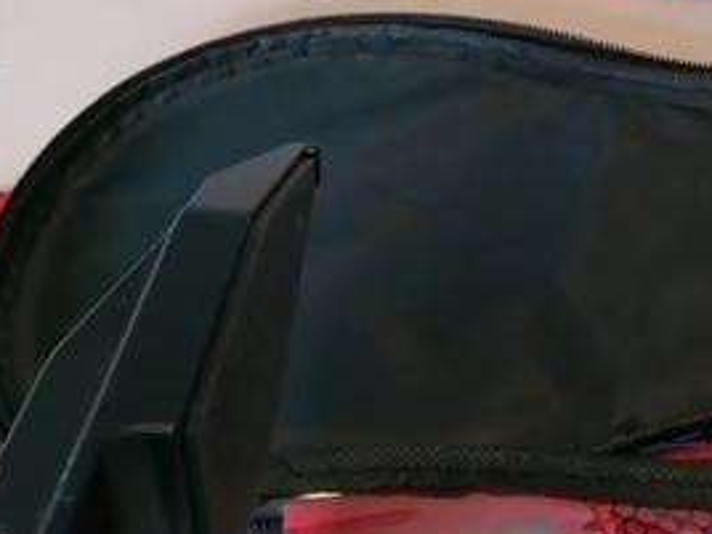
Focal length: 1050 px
Input: Report the depth value at the spot at pixel <314, 1>.
[1] 52.2 centimeters
[2] 35.6 centimeters
[3] 24.2 centimeters
Output: 2
Input: Give the range difference of the spot at pixel <352, 160> relative to the spot at pixel <702, 280>.
[1] 6.9 centimeters
[2] 4.8 centimeters
Output: 2
Input: Say whether the spot at pixel <607, 144> is located less than 50 centimeters from the camera that shot this.
[1] Yes
[2] No
Output: 1
Input: Who is nearer to the camera, the spot at pixel <150, 19> or the spot at pixel <147, 174>?
[1] the spot at pixel <150, 19>
[2] the spot at pixel <147, 174>
Output: 2
Input: Quick check: how far is the spot at pixel <147, 174> from the spot at pixel <702, 280>?
[1] 15.9 centimeters
[2] 32.8 centimeters
Output: 1
Input: The spot at pixel <27, 346> is how far from the camera?
[1] 58.4 centimeters
[2] 28.1 centimeters
Output: 2
Input: Using depth, how far is the spot at pixel <150, 19> from the spot at pixel <352, 160>?
[1] 10.9 centimeters
[2] 3.8 centimeters
[3] 6.5 centimeters
Output: 1
